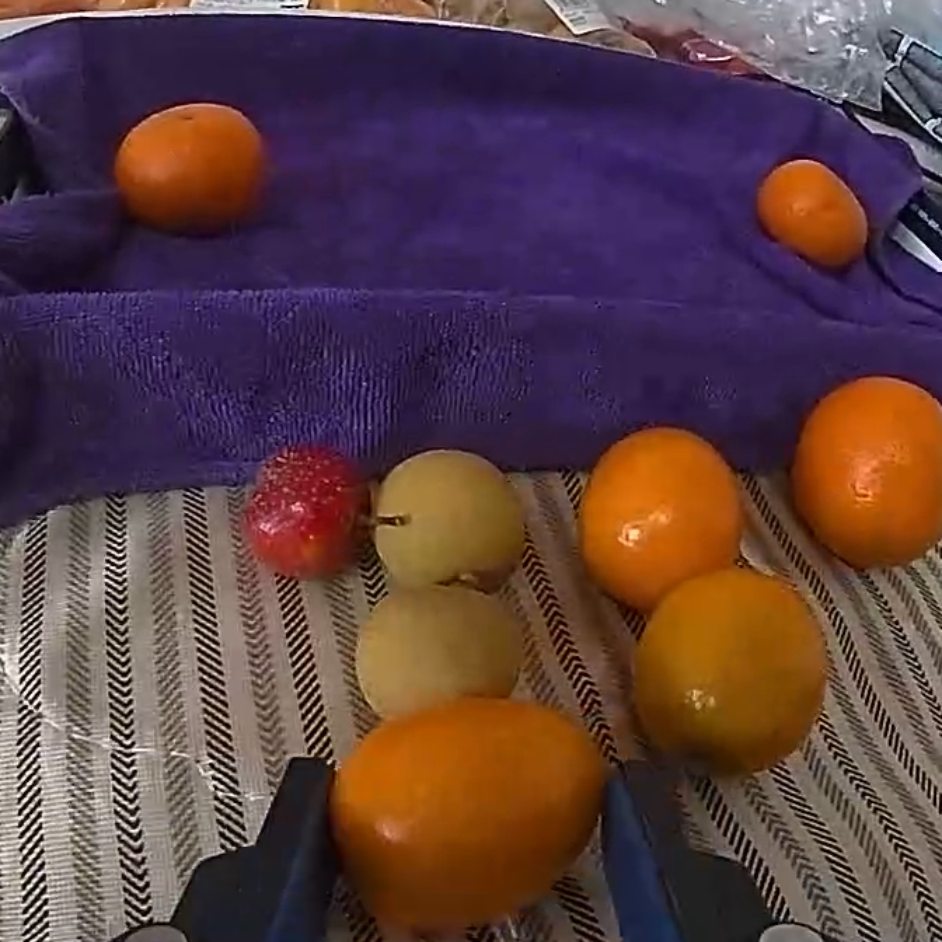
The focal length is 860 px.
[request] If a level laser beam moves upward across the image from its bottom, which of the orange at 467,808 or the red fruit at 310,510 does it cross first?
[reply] the orange
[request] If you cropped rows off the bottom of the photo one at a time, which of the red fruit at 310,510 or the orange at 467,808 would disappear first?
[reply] the orange
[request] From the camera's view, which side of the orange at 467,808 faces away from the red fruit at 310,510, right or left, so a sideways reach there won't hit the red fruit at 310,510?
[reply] right
